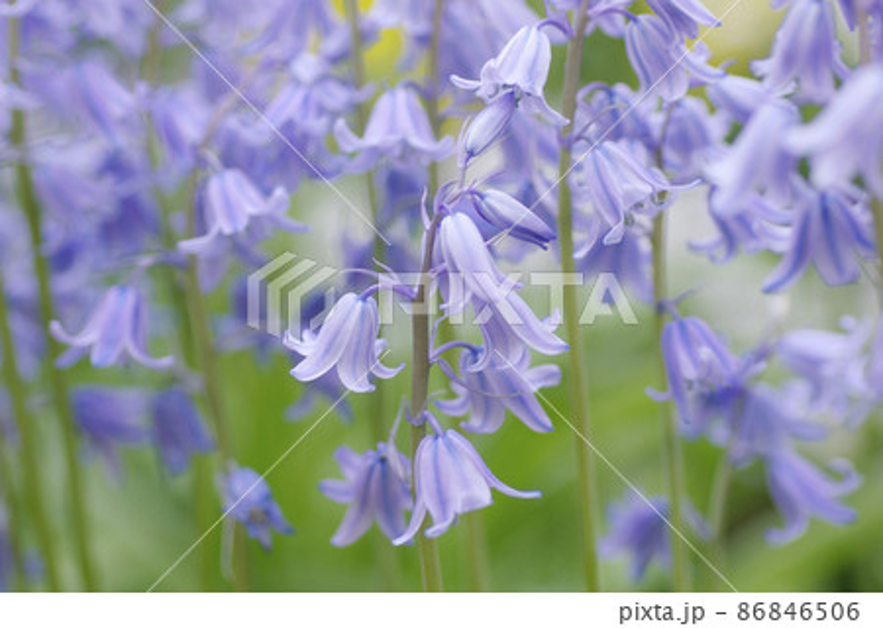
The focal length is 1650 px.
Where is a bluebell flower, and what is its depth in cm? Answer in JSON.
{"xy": [450, 481], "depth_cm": 26.1}
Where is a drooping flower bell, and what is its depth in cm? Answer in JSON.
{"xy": [487, 289], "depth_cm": 25.3}
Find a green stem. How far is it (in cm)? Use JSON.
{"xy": [48, 316], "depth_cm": 36.0}
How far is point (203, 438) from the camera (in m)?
0.373
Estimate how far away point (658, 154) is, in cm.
30.1
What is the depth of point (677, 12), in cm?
27.4
